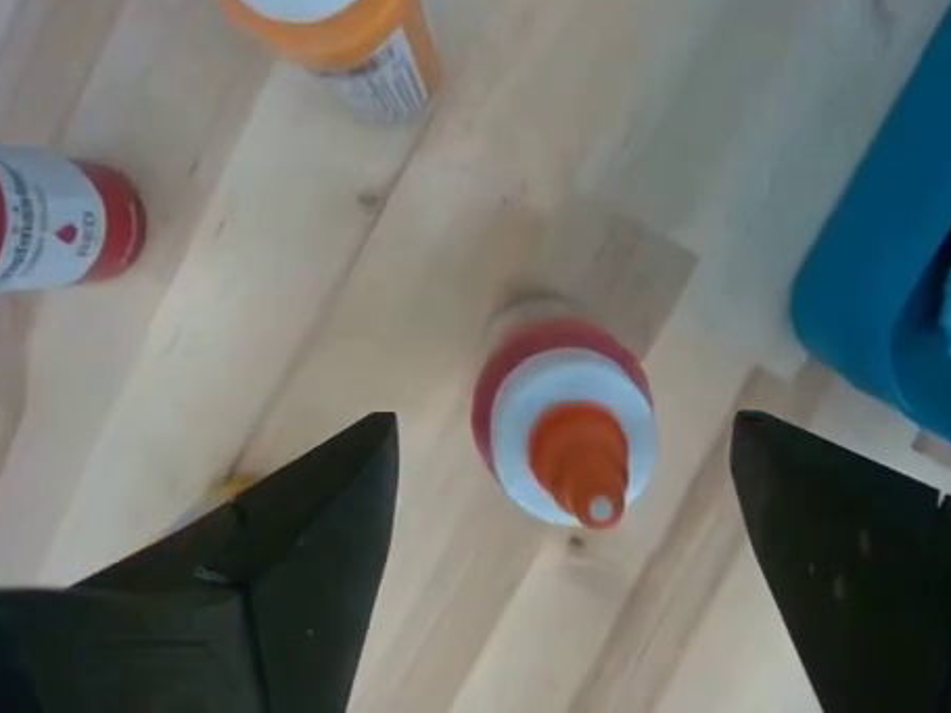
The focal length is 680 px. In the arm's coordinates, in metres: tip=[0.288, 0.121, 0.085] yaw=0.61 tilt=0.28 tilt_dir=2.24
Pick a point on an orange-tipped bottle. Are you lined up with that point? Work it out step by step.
Orange-tipped bottle: pixel (565, 425)
Where the gripper would land: (580, 450)
Offset right in the picture ≈ -0.002 m
Offset up in the picture ≈ 0.005 m
Picture right, in the arm's axes = (cos(yaw), sin(yaw)) = (cos(0.61), sin(0.61)) = (0.820, 0.573)
Picture up, in the arm's axes = (-sin(yaw), cos(yaw)) = (-0.573, 0.820)
Move = offset right * picture right + offset up * picture up = -0.002 * (0.820, 0.573) + 0.005 * (-0.573, 0.820) = (-0.005, 0.003) m
Target = tip + move = (0.288, 0.121) + (-0.005, 0.003) = (0.283, 0.124) m
Length of the move = sqrt((-0.005)^2 + 0.003^2) = 0.006 m
Lined up (within 0.02 m)? 0.006 < 0.02, so yes
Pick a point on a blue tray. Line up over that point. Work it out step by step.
Blue tray: pixel (874, 318)
Where the gripper would land: (580, 450)
Offset right in the picture ≈ 0.070 m
Offset up in the picture ≈ 0.018 m
Picture right, in the arm's axes = (cos(yaw), sin(yaw)) = (cos(0.61), sin(0.61)) = (0.820, 0.573)
Picture up, in the arm's axes = (-sin(yaw), cos(yaw)) = (-0.573, 0.820)
Move = offset right * picture right + offset up * picture up = 0.070 * (0.820, 0.573) + 0.018 * (-0.573, 0.820) = (0.047, 0.055) m
Target = tip + move = (0.288, 0.121) + (0.047, 0.055) = (0.335, 0.176) m
Length of the move = sqrt(0.047^2 + 0.055^2) = 0.072 m
Lined up already (within 0.02 m)? 0.072 >= 0.02, so no
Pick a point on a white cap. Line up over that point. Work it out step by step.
White cap: pixel (322, 11)
Where the gripper would land: (580, 450)
Offset right in the picture ≈ -0.043 m
Offset up in the picture ≈ 0.070 m
Picture right, in the arm's axes = (cos(yaw), sin(yaw)) = (cos(0.61), sin(0.61)) = (0.820, 0.573)
Picture up, in the arm's axes = (-sin(yaw), cos(yaw)) = (-0.573, 0.820)
Move = offset right * picture right + offset up * picture up = -0.043 * (0.820, 0.573) + 0.070 * (-0.573, 0.820) = (-0.075, 0.033) m
Target = tip + move = (0.288, 0.121) + (-0.075, 0.033) = (0.213, 0.154) m
Length of the move = sqrt((-0.075)^2 + 0.033^2) = 0.082 m
Lined up already (within 0.02 m)? 0.082 >= 0.02, so no
